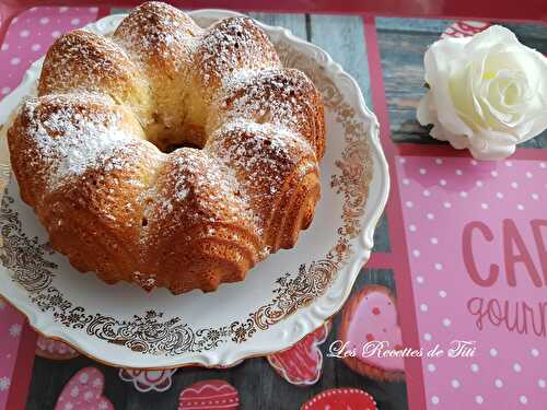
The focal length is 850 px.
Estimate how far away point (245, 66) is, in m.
0.611
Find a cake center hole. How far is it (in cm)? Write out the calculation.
Position in the image: (175, 137)
Endpoints: (147, 136), (205, 138)
Span in the image = sqrt((205 - 147)**2 + (138 - 136)**2) = 58 px
Real span ~ 4.3 cm
Depth = focal length * real span / span in the image = 850 * 4.3 / 58 = 63.0 cm
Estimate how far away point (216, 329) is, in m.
0.560
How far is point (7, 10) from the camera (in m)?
0.732
